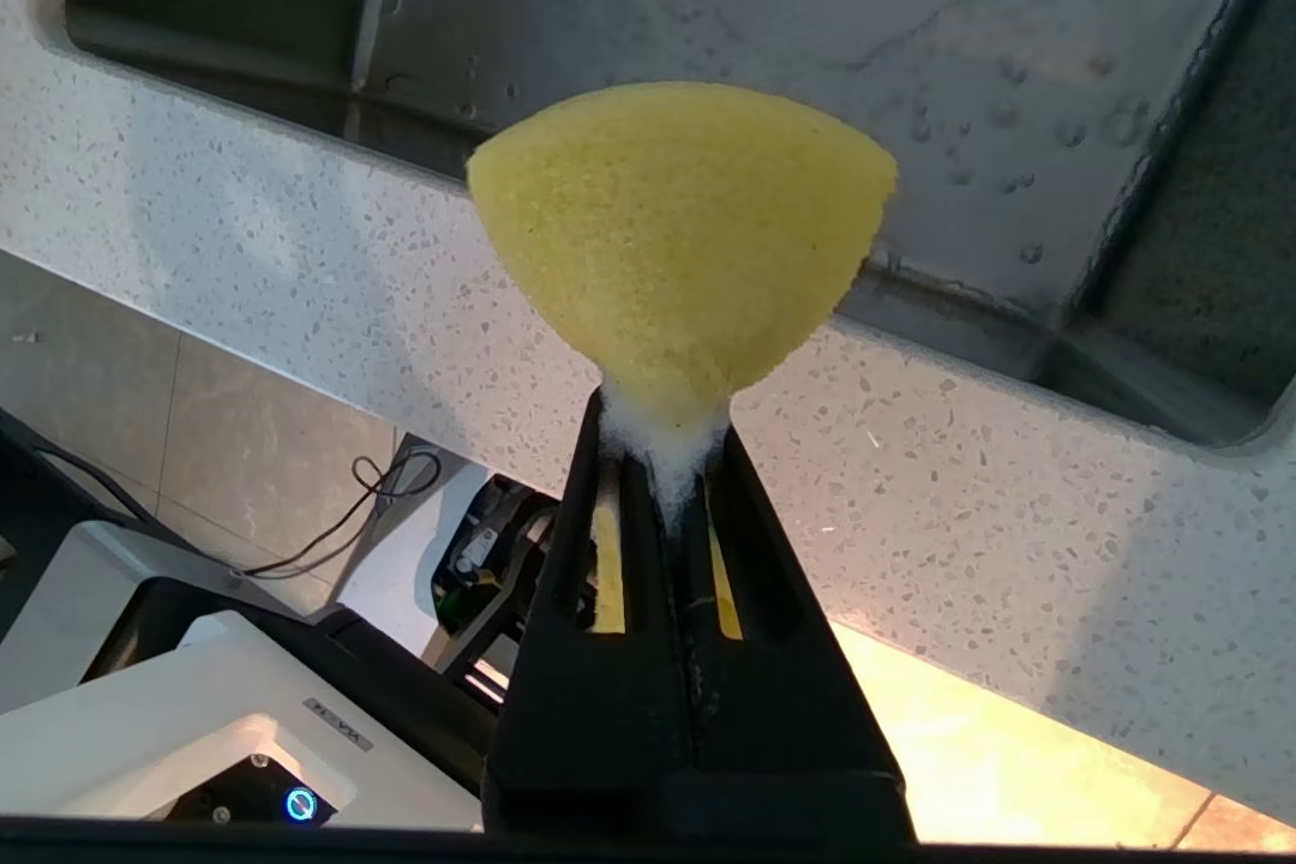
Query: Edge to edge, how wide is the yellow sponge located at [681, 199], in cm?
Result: 4.3
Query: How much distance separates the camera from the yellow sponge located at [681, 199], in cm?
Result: 9.5
